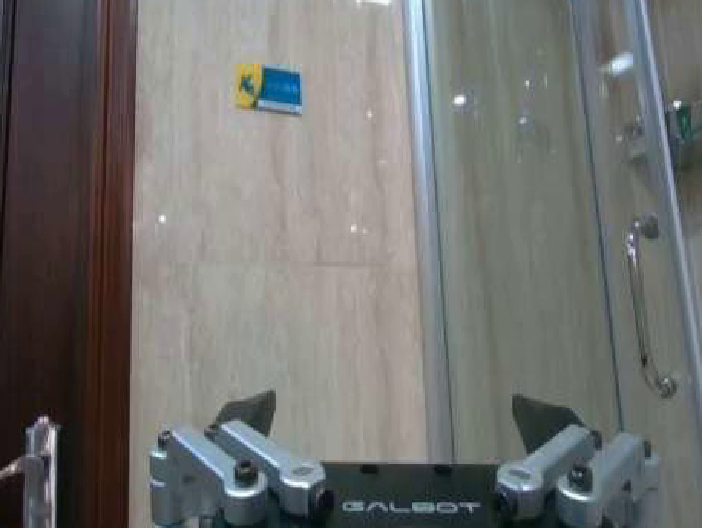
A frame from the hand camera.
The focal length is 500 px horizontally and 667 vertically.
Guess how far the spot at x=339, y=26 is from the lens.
97.5 cm
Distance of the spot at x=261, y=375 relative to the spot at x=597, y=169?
58.3 cm
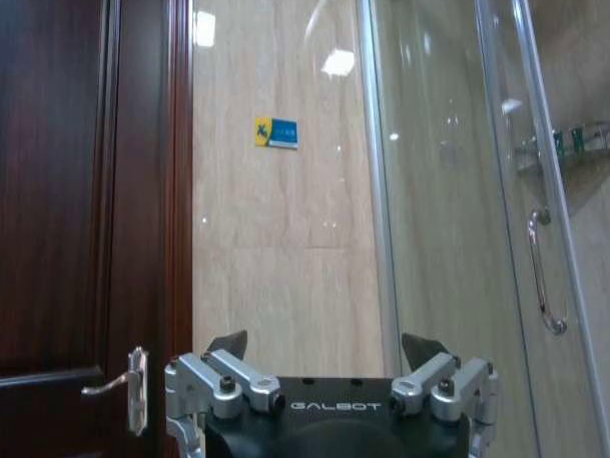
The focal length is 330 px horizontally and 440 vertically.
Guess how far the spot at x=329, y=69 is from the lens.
99.7 cm
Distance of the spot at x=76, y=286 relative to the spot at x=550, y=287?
103.1 cm
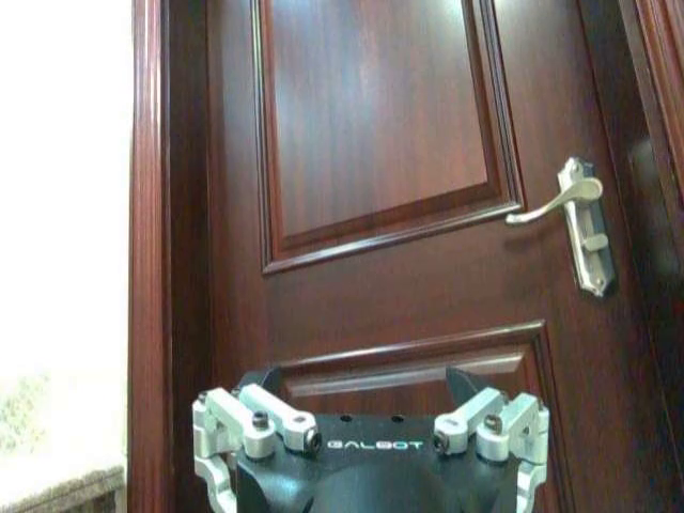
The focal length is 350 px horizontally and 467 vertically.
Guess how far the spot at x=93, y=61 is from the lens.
74.6 cm
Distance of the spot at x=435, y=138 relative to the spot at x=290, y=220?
28.9 cm
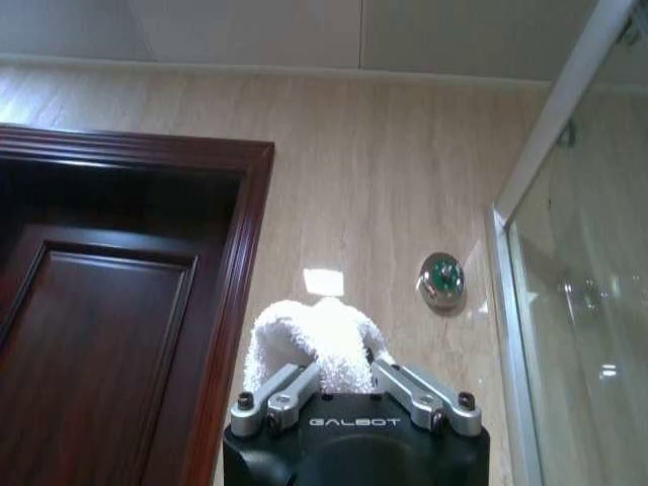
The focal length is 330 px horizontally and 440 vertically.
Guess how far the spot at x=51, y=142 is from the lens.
87.1 cm
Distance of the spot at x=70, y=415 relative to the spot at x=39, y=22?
85.7 cm
